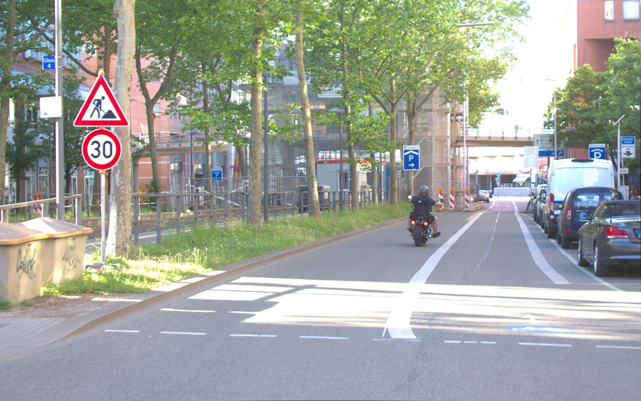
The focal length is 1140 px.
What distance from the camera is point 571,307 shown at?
49.9 feet

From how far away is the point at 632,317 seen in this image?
1399 centimetres

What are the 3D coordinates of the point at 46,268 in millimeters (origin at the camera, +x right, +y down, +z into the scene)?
(-3327, 875, 13998)

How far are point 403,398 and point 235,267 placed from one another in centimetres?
1171

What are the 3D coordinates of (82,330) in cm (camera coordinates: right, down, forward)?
(-240, 135, 1165)

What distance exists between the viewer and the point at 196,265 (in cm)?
1932

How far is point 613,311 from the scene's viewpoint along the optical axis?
580 inches

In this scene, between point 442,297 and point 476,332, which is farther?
point 442,297

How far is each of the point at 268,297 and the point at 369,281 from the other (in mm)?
3390

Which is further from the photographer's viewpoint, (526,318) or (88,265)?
(88,265)

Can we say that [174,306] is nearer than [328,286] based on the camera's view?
Yes

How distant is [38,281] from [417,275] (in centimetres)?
822

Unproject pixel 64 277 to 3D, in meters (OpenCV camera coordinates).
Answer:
(-3.25, 1.03, 14.63)

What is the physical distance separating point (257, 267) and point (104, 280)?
501 cm

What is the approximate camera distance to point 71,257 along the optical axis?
14720 mm

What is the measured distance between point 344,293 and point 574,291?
362 cm

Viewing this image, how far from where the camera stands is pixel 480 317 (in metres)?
13.8

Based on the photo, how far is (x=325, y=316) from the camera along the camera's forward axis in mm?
13567

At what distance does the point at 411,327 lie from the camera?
12.6 meters

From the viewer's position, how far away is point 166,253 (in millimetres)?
20759

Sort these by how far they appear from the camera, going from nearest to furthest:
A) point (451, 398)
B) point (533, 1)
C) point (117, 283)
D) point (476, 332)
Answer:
1. point (451, 398)
2. point (476, 332)
3. point (117, 283)
4. point (533, 1)

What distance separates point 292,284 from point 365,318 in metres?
4.74

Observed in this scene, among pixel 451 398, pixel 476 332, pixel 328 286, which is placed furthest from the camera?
pixel 328 286
